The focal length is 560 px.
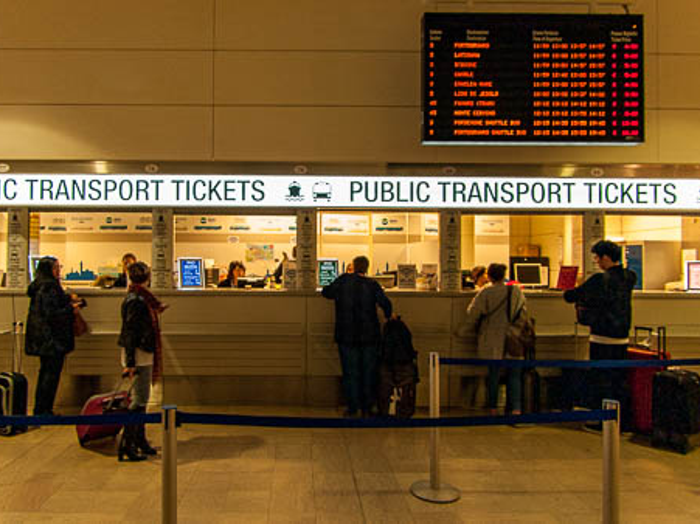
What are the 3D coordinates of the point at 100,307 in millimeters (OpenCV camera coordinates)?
(-2718, 498, 5934)

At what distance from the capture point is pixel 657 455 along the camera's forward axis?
494 cm

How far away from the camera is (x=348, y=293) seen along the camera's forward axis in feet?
18.6

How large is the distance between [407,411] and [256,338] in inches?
70.1

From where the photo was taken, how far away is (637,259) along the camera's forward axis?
702cm

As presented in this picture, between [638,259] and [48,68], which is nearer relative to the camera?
[48,68]

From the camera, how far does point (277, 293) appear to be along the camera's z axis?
20.0 ft

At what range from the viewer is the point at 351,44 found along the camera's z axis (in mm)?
6179

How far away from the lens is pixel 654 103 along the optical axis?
6486 mm

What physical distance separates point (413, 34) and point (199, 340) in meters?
4.08

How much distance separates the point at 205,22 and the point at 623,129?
450 cm

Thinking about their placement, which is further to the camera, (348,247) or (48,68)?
(348,247)

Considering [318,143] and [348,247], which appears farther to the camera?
[348,247]

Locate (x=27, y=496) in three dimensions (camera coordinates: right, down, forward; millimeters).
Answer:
(-2212, 1613, 3702)

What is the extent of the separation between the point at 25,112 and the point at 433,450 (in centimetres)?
540

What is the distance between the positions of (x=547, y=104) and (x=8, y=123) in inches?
224

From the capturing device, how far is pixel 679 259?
7.21 metres

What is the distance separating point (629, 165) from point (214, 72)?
15.3 ft

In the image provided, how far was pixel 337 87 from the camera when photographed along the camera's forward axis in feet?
20.3

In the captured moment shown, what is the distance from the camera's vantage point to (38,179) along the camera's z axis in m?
5.92

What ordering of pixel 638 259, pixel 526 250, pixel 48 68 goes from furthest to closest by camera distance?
pixel 526 250
pixel 638 259
pixel 48 68

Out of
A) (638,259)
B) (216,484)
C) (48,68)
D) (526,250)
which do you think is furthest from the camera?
(526,250)

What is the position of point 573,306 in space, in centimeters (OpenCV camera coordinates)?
(246, 49, 645)
